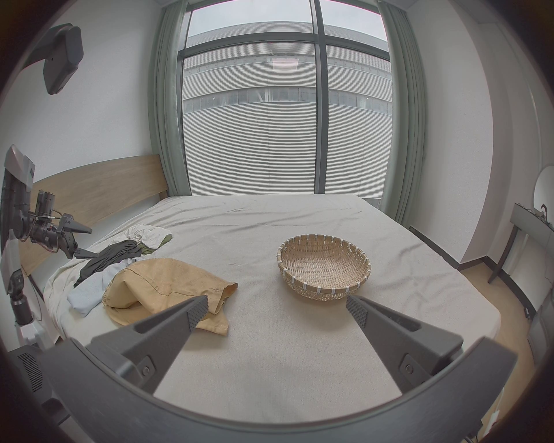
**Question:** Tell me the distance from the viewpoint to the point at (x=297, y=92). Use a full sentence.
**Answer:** Relative to the camera, the point at (x=297, y=92) sits at a depth of 112.8 cm.

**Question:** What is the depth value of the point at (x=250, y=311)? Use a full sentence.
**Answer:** The z-distance from the camera to the point at (x=250, y=311) is 33.7 cm.

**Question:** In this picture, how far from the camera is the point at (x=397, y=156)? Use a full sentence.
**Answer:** The distance between the lens and the point at (x=397, y=156) is 109.0 cm.

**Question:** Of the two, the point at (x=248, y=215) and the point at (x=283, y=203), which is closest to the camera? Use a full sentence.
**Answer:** In the depth comparison of the point at (x=248, y=215) and the point at (x=283, y=203), the closer one is the point at (x=248, y=215).

